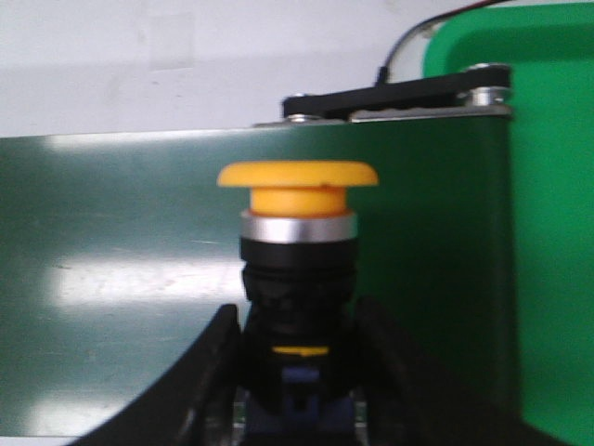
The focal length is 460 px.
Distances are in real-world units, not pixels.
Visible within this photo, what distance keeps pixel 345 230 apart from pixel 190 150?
155mm

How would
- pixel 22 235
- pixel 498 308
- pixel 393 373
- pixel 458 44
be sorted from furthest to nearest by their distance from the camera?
pixel 458 44 → pixel 22 235 → pixel 498 308 → pixel 393 373

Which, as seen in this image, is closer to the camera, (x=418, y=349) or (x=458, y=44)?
(x=418, y=349)

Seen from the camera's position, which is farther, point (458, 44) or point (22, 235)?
point (458, 44)

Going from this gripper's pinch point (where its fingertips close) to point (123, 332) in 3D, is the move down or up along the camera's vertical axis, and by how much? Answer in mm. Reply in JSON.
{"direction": "down", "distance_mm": 26}

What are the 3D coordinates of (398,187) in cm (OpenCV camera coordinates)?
(5.1, -1.2, 22.4)

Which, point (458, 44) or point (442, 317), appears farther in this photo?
point (458, 44)

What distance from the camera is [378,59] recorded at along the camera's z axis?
30.6 centimetres

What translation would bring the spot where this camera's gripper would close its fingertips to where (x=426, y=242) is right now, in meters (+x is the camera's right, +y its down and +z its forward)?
(0.061, -0.018, 0.103)

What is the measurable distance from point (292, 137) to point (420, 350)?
0.526 feet

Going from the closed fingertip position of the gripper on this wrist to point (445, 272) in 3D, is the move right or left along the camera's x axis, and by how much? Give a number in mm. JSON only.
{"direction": "right", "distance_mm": 69}

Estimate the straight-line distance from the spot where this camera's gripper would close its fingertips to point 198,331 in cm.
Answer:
11.9

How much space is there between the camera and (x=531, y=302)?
10.84 inches

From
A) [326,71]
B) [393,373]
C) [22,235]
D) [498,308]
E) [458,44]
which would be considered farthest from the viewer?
[326,71]

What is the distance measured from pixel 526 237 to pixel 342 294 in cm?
22.6

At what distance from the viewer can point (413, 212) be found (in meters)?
0.222

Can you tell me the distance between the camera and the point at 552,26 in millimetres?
274

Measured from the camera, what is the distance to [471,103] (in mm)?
230

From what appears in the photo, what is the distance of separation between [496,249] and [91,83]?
278 mm

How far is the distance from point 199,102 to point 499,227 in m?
0.203

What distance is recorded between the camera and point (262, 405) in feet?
0.311

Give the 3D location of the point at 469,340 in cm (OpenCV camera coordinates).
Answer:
(8.1, 5.9, 21.2)

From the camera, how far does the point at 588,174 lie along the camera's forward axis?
0.286m

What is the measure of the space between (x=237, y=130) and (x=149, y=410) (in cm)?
17.9

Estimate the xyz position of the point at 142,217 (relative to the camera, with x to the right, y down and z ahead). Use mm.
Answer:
(-76, 3, 231)

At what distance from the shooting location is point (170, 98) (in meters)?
0.313

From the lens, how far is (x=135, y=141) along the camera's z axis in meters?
0.237
